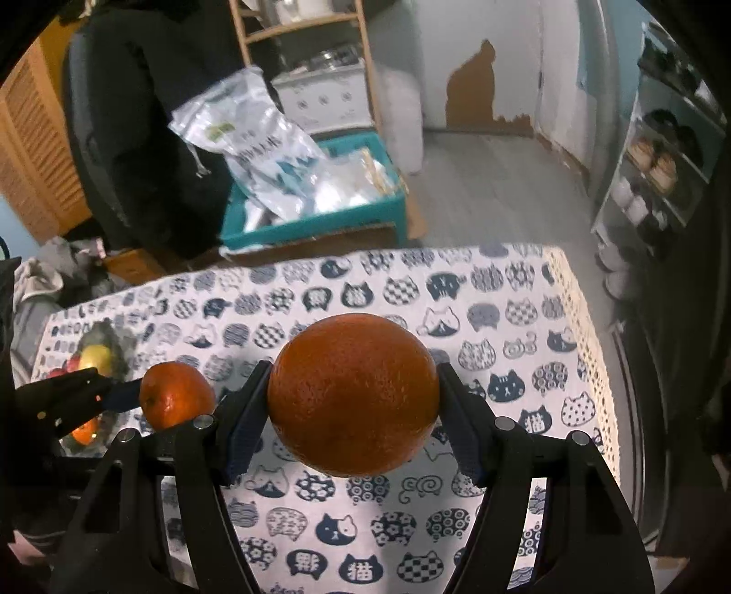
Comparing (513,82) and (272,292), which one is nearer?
(272,292)

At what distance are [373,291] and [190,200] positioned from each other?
1.832ft

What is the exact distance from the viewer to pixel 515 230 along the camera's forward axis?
2.776ft

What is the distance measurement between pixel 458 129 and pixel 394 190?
123.4 cm

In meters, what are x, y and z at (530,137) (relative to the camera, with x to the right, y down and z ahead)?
(1.056, -0.943, 1.241)

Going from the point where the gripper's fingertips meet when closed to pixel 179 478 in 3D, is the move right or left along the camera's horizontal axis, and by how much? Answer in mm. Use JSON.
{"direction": "left", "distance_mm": 43}

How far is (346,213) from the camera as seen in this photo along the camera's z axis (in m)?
0.467

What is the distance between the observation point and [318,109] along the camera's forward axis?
56.6 cm

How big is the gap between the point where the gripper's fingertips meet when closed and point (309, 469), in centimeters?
18.4

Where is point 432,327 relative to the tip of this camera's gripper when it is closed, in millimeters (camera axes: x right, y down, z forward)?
(88, 0, 179)

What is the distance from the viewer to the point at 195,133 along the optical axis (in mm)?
400

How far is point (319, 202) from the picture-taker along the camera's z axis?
497mm

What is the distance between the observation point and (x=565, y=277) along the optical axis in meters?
0.279

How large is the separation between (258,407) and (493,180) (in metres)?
1.242

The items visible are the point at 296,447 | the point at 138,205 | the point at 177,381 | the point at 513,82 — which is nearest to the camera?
the point at 296,447

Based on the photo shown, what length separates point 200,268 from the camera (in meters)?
0.842

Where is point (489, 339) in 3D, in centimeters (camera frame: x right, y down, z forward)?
(15.2, 4.8, 28.5)

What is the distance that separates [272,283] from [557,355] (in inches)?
14.09

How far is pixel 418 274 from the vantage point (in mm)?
326

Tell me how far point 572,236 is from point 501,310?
838mm

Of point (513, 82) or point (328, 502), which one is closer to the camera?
point (328, 502)

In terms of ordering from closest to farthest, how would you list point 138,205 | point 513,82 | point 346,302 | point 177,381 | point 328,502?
1. point 177,381
2. point 328,502
3. point 346,302
4. point 138,205
5. point 513,82

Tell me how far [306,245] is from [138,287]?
0.337m

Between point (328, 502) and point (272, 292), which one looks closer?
point (328, 502)

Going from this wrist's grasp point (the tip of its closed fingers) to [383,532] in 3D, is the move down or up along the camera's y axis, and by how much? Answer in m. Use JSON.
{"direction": "down", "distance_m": 0.180}

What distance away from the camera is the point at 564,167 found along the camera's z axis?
1042 mm

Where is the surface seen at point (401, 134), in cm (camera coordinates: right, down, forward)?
(18.3, -61.2, 93.6)
